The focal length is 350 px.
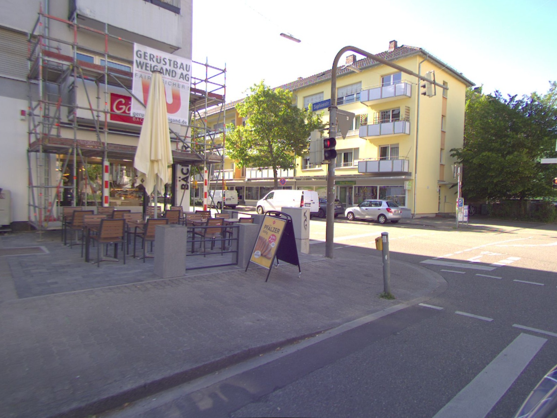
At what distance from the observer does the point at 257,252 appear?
6.43 m

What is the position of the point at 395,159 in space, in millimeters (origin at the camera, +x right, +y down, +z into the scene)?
(8866, -3569, 26003)

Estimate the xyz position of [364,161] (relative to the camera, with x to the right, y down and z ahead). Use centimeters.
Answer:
(692, -367, 2775)

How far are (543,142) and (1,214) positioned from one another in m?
30.9

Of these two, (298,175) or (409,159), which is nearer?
(409,159)

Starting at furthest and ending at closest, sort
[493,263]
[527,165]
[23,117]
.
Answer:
1. [527,165]
2. [23,117]
3. [493,263]

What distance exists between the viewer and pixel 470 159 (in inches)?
1123

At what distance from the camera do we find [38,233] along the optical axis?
959 cm

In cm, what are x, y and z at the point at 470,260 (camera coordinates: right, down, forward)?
(488, 125, 879)

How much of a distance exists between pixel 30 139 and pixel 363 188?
85.3 ft

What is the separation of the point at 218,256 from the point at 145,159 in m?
2.80

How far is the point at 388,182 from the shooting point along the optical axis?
91.3 ft

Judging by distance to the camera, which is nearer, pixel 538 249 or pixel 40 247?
pixel 40 247

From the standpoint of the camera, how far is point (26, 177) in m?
10.1

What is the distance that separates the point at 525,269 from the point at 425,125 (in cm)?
2132

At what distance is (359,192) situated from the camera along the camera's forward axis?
98.0ft

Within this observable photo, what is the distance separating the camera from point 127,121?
10.9 meters

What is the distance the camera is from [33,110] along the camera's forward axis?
10177 millimetres

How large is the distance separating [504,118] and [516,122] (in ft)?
2.96

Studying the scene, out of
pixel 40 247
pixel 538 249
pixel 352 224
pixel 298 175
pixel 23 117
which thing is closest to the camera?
pixel 40 247

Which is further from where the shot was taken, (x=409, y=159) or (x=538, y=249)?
(x=409, y=159)

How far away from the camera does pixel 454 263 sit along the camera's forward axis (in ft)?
27.5

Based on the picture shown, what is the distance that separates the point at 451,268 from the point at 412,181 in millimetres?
19331
